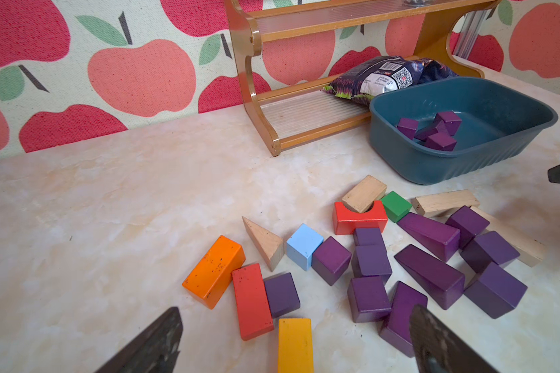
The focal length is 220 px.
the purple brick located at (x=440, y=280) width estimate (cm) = 3
